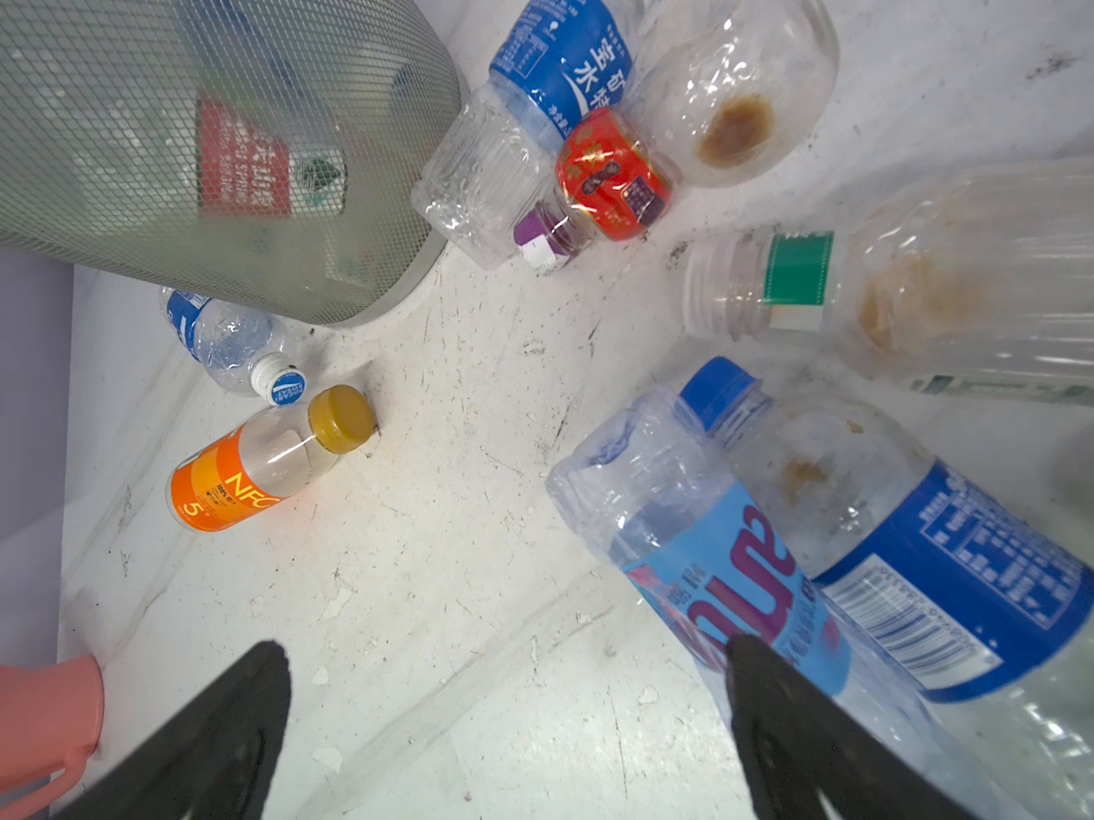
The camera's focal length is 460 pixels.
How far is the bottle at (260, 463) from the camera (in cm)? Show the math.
Physical size ≈ 15.3 cm
Edges: (177, 518), (363, 396)
Apparent size = sqrt((363 - 177)^2 + (518 - 396)^2) = 222 px
Distance from the camera = focal length * physical size / apparent size = 460 * 15.3 / 222 = 31.7 cm
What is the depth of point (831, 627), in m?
0.120
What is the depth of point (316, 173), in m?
0.224
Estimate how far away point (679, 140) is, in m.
0.185
